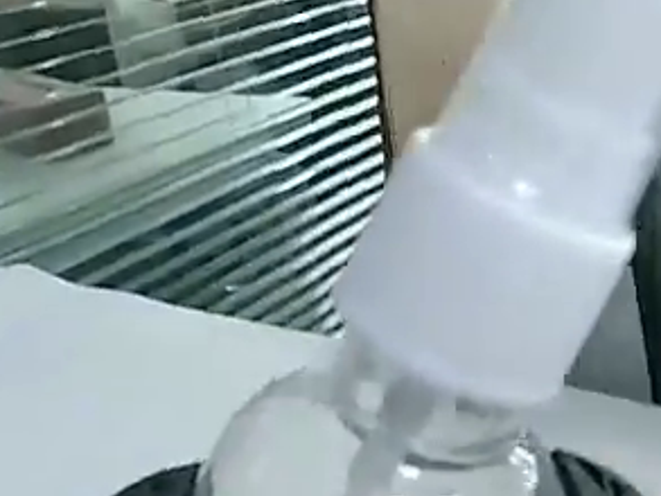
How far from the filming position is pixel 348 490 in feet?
0.350

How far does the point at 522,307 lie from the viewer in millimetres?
97

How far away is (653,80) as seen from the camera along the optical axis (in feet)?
0.302

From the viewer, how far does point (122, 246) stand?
0.875 meters

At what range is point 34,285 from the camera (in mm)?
726

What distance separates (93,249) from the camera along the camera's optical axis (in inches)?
33.64

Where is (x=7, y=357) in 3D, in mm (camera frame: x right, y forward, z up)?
(-193, 624, -66)

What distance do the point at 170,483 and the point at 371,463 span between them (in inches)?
1.10

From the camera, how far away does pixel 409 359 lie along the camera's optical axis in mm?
101

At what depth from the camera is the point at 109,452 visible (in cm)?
50.4

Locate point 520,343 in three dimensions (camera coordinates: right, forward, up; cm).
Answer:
(1.9, 9.8, -0.9)

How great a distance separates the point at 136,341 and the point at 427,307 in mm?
533

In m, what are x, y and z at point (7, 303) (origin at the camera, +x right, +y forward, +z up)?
(-0.216, 0.702, -0.038)

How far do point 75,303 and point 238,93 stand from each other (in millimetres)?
336

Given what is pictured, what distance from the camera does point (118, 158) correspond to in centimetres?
87.2

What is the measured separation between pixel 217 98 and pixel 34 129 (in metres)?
0.185
